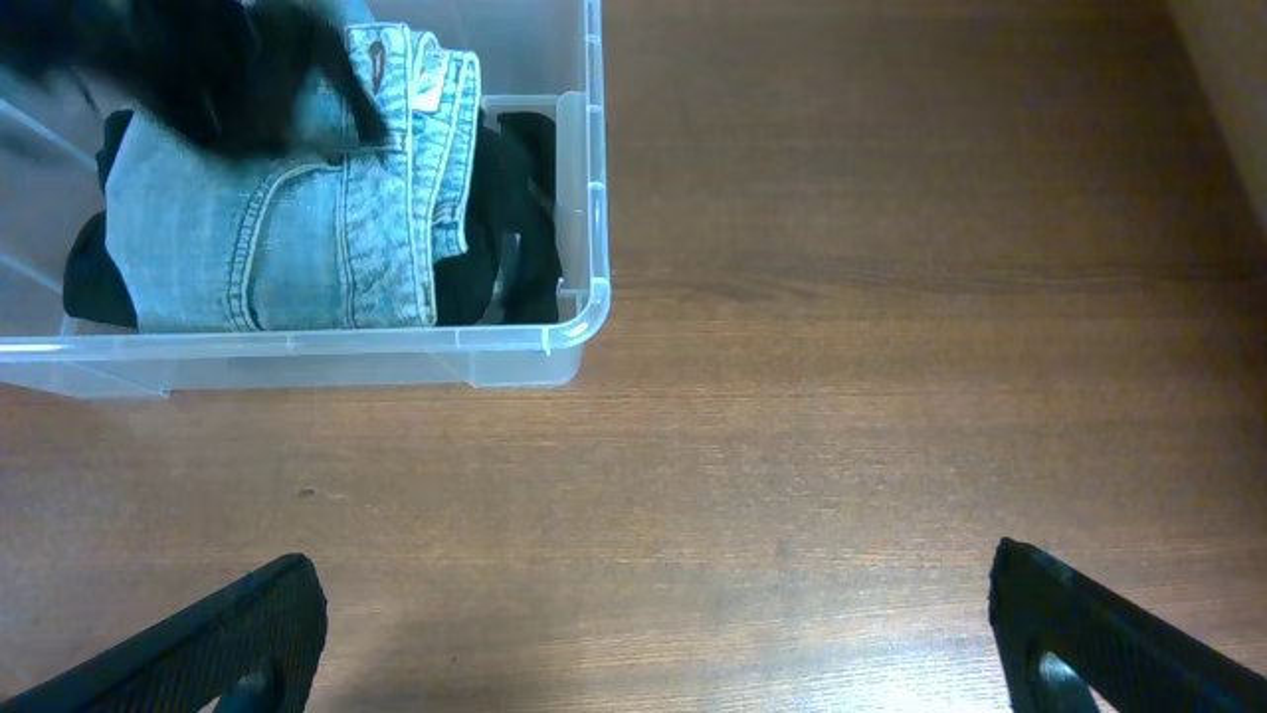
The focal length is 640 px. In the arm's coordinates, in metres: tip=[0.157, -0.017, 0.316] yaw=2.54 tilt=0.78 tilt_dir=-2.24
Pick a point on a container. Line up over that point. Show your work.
Container: at (72, 357)
Where the gripper would land: (598, 589)
Gap right in the image ≈ -0.254 m
Gap up in the image ≈ 0.102 m
Image right, in the arm's axes = (cos(yaw), sin(yaw)) = (cos(2.54), sin(2.54)) = (-0.824, 0.566)
Image up, in the arm's axes = (-sin(yaw), cos(yaw)) = (-0.566, -0.824)
Move = gap right × image right + gap up × image up = -0.254 × (-0.824, 0.566) + 0.102 × (-0.566, -0.824) = (0.152, -0.228) m
Target = tip + move = (0.157, -0.017) + (0.152, -0.228) = (0.309, -0.245) m
Length of the move = √(0.152² + (-0.228)²) = 0.274 m
Already lined up (within 0.02 m)? 0.274 ≥ 0.02, so no
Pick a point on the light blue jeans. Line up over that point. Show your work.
Light blue jeans: at (297, 244)
Where the gripper would land: (598, 589)
Gap right in the image ≈ -0.168 m
Gap up in the image ≈ 0.174 m
Image right, in the arm's axes = (cos(yaw), sin(yaw)) = (cos(2.54), sin(2.54)) = (-0.824, 0.566)
Image up, in the arm's axes = (-sin(yaw), cos(yaw)) = (-0.566, -0.824)
Move = gap right × image right + gap up × image up = -0.168 × (-0.824, 0.566) + 0.174 × (-0.566, -0.824) = (0.040, -0.238) m
Target = tip + move = (0.157, -0.017) + (0.040, -0.238) = (0.197, -0.255) m
Length of the move = √(0.040² + (-0.238)²) = 0.241 m
Already lined up (within 0.02 m)? 0.241 ≥ 0.02, so no
